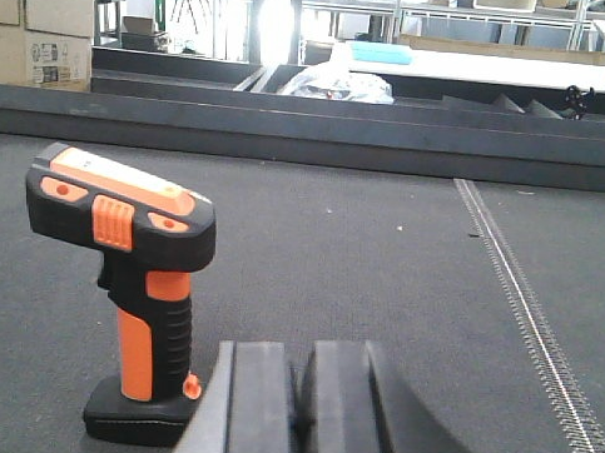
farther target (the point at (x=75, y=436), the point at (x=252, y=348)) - The point at (x=75, y=436).
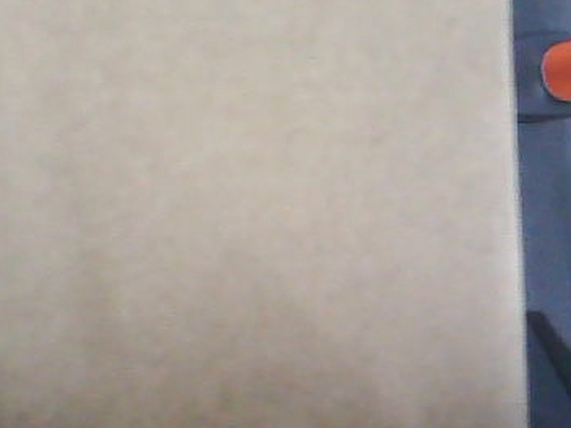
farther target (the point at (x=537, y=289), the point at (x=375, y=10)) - The point at (x=537, y=289).
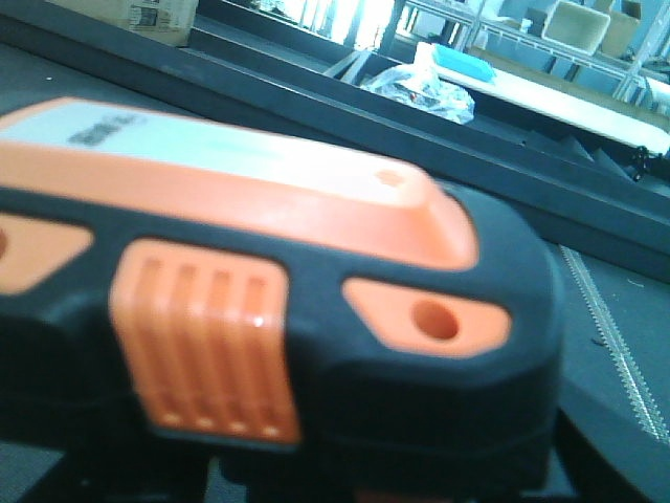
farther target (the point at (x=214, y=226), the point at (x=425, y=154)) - The point at (x=425, y=154).
